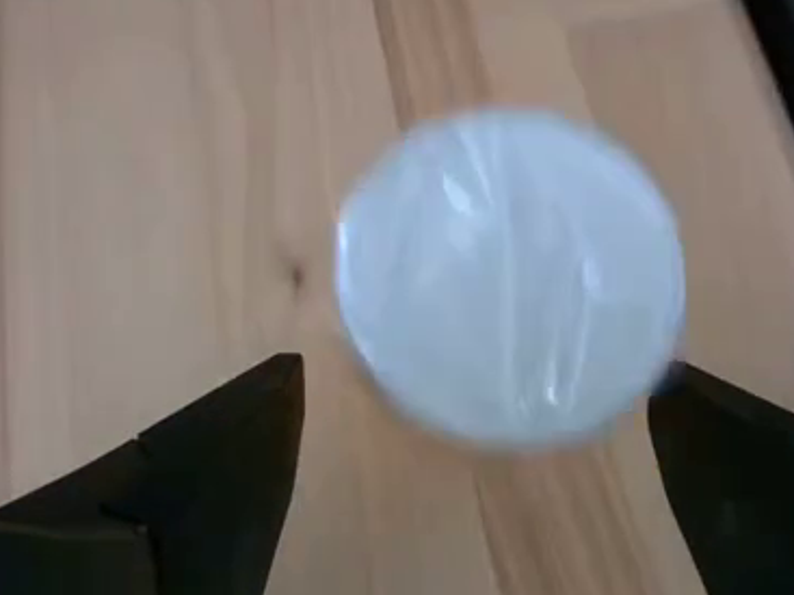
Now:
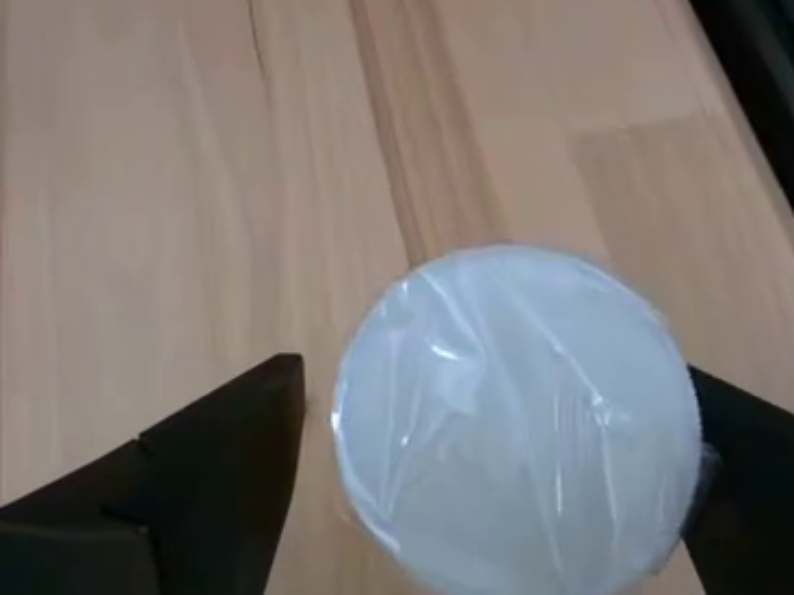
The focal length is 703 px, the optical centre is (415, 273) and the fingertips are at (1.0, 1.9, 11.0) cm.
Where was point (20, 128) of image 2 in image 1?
[17, 8]
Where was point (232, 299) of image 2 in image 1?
[228, 189]
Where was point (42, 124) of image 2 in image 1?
[38, 6]
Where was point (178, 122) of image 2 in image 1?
[177, 11]
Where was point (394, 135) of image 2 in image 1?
[393, 29]
